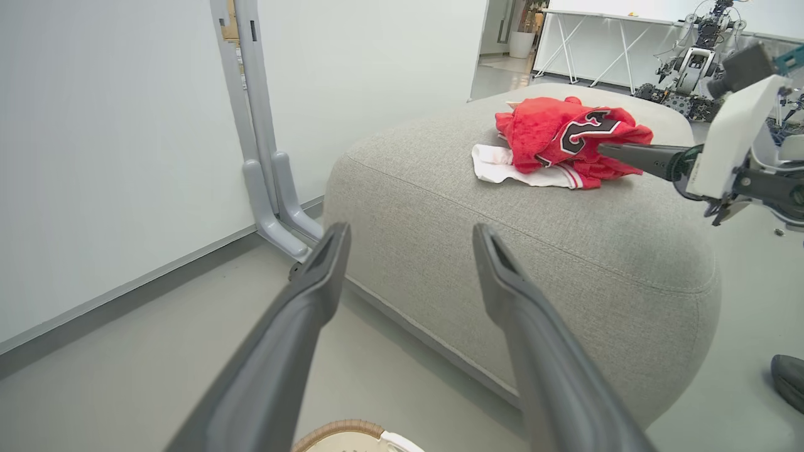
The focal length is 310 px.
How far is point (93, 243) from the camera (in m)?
0.478
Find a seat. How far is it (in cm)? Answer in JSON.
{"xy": [534, 250], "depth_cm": 33.7}
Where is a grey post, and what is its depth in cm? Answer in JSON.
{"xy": [264, 157], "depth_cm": 67.7}
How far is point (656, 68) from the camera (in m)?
3.029
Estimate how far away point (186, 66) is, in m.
0.499
